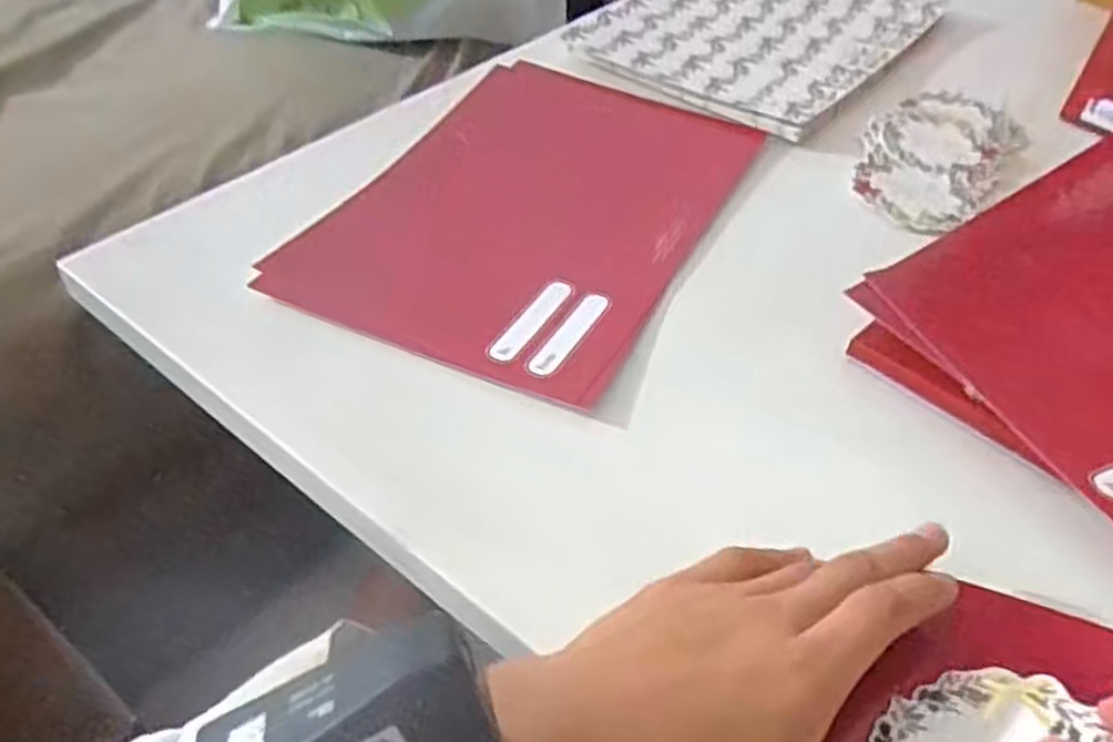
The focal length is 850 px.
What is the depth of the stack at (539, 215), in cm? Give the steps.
Edge pixels: (258, 260), (608, 388)
Real size ≈ 19.8 cm
Size in pixels = √((608 - 258)² + (388 - 260)²) = 373 px
Distance = focal length × real size / size in pixels = 850 × 19.8 / 373 = 45.1 cm
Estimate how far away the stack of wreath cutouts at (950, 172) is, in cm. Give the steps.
Edge pixels: (984, 101), (896, 226)
Real size ≈ 9.1 cm
Size in pixels = √((984 - 896)² + (226 - 101)²) = 153 px
Distance = focal length × real size / size in pixels = 850 × 9.1 / 153 = 50.6 cm
